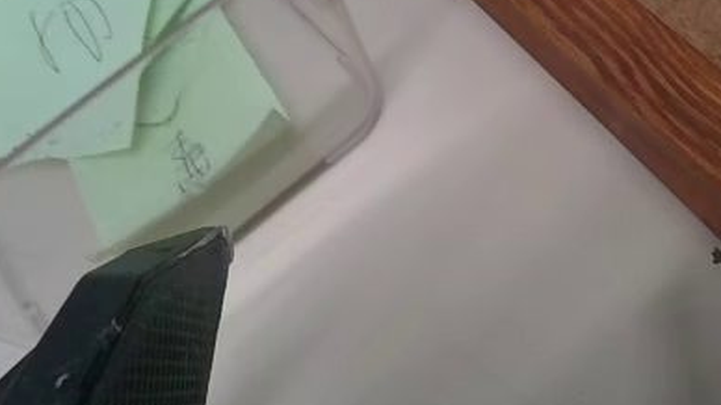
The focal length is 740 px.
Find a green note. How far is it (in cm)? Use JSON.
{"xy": [231, 114], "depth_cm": 16.1}
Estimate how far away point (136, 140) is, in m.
0.16
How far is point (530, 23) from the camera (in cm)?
16.1
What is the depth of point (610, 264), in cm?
14.0
